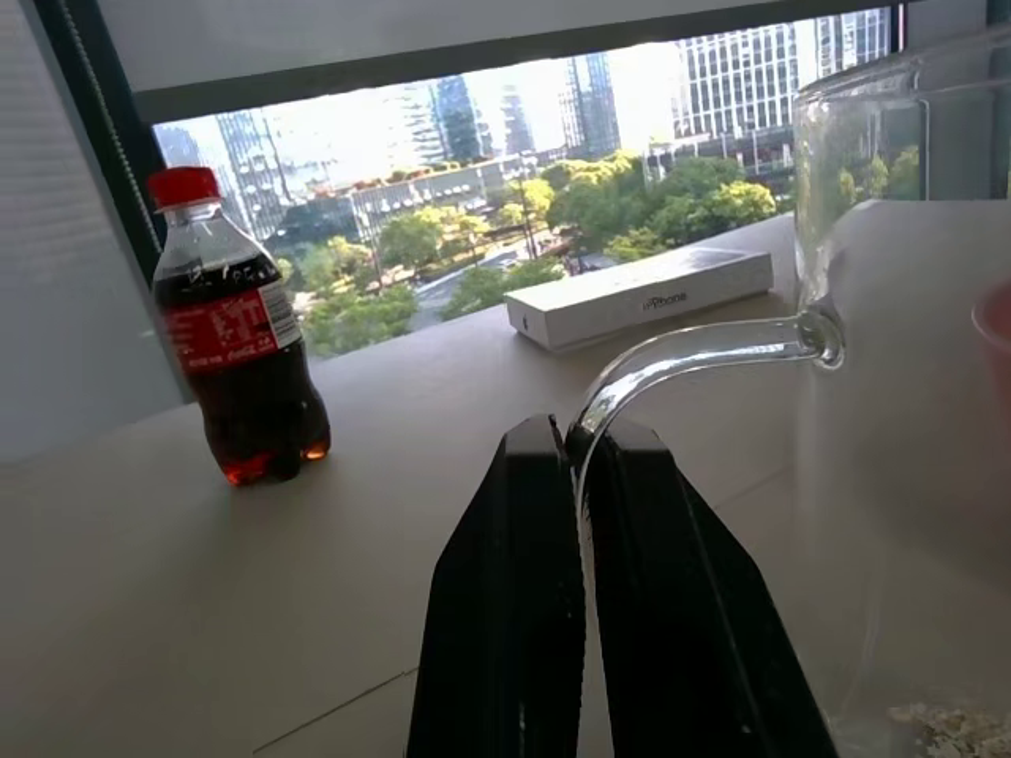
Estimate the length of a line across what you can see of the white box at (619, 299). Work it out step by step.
Actual size ~ 19.5 cm
Endpoints: (514, 326), (770, 261)
Apparent size = sqrt((770 - 514)**2 + (326 - 261)**2) = 264 px
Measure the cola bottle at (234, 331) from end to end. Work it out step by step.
Actual size ~ 16.1 cm
Endpoints: (174, 168), (288, 478)
Apparent size = sqrt((288 - 174)**2 + (478 - 168)**2) = 330 px
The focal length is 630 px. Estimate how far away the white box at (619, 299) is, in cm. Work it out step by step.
Depth = focal length * actual size / apparent size = 630 * 19.5 / 264 = 46.5 cm
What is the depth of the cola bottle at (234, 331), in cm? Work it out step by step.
Depth = focal length * actual size / apparent size = 630 * 16.1 / 330 = 30.7 cm
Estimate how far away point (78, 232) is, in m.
0.601
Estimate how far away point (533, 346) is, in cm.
44.9
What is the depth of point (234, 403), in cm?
30.5
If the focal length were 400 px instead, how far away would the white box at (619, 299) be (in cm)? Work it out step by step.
Depth = focal length * actual size / apparent size = 400 * 19.5 / 264 = 29.5 cm
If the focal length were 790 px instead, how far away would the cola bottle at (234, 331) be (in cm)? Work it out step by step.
Depth = focal length * actual size / apparent size = 790 * 16.1 / 330 = 38.5 cm
